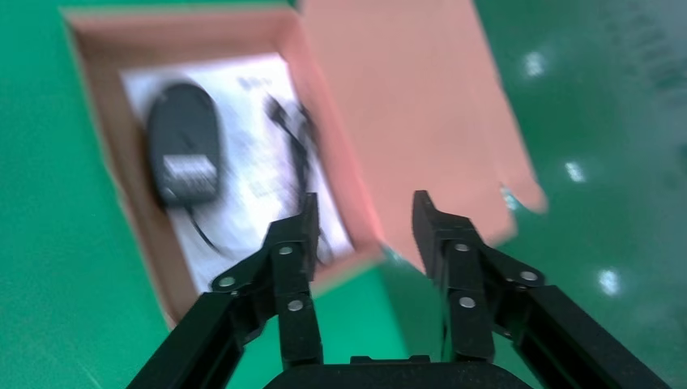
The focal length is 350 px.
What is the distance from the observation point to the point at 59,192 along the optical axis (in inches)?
9.66

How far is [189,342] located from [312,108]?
278 mm

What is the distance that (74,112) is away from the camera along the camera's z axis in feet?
0.85

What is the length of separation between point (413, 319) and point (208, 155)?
0.26 metres

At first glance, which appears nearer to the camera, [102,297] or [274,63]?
[102,297]

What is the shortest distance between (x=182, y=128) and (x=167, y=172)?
37 millimetres

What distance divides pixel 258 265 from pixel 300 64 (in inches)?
10.26

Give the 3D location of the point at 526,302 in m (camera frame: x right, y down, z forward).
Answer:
(0.050, 0.029, 0.097)

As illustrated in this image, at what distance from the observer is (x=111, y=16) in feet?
0.84

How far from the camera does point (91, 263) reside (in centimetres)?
24.7

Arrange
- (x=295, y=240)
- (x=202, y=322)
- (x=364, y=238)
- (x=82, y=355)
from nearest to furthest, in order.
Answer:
1. (x=202, y=322)
2. (x=295, y=240)
3. (x=82, y=355)
4. (x=364, y=238)

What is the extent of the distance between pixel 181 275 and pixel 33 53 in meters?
0.19

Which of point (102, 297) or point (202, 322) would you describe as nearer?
point (202, 322)

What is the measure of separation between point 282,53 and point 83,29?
160 millimetres

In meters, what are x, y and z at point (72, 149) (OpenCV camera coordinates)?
(-0.198, -0.036, 0.254)

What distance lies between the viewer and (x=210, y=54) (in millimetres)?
315

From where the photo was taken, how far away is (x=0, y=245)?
226 millimetres

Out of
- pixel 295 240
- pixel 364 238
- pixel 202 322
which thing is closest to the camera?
pixel 202 322

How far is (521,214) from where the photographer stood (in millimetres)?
477

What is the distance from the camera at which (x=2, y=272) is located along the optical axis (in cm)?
22.4

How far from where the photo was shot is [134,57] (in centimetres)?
28.4

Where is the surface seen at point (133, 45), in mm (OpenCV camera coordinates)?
(-169, -122, 279)

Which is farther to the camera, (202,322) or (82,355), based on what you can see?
(82,355)
